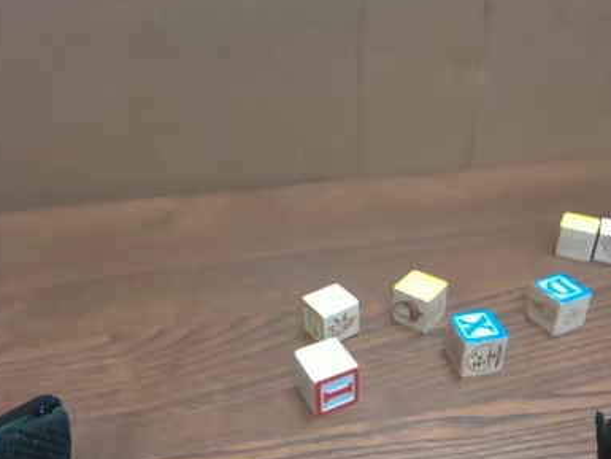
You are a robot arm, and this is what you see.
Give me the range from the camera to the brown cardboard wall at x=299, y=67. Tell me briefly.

Approximately 57.5 centimetres.

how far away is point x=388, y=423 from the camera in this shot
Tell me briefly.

Depth: 30.2 centimetres.

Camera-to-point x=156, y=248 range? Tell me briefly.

Looks like 50.3 centimetres.

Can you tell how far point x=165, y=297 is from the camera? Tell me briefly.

43.1 centimetres, roughly.

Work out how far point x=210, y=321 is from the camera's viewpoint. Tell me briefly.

Roughly 39.9 centimetres.

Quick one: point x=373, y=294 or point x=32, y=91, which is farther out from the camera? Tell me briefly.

Point x=32, y=91 is further away.

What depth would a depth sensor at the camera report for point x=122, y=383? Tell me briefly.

The camera is 34.5 centimetres from point x=122, y=383.

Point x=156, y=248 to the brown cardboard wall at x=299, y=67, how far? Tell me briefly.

25.0 centimetres

